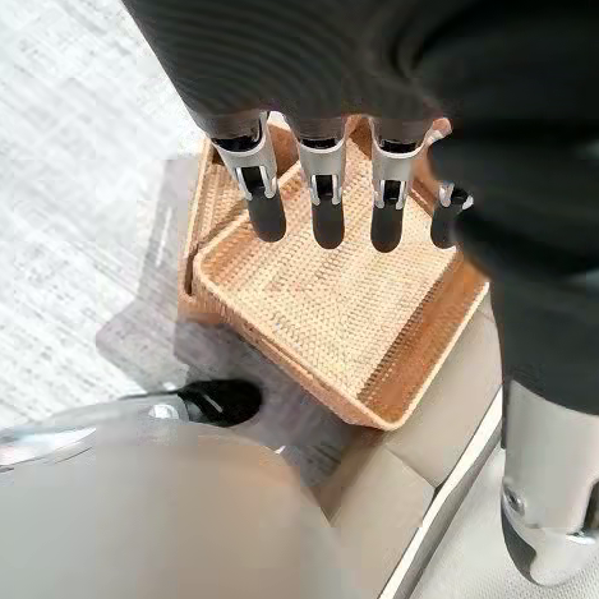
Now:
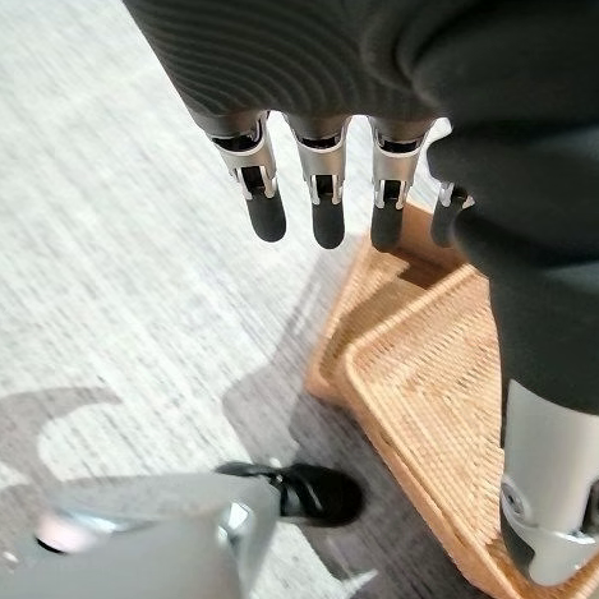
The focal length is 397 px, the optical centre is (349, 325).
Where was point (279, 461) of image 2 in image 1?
[173, 384]
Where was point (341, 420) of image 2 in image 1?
[226, 336]
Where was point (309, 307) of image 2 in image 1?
[165, 236]
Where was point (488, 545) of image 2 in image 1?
[358, 394]
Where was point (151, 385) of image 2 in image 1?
[12, 344]
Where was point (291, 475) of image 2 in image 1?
[188, 392]
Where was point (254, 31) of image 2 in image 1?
on the gripper
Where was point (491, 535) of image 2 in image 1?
[360, 386]
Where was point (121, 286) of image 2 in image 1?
out of view
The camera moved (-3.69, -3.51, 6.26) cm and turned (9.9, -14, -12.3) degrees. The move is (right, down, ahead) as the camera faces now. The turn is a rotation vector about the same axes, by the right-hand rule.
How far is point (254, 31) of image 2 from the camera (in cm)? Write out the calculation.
Same point in image 1: it moves with the camera, so can't triangulate
Depth ~ 6.8 cm
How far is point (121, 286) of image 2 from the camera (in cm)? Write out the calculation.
Same point in image 1: out of view, so can't triangulate
Depth ~ 51.6 cm
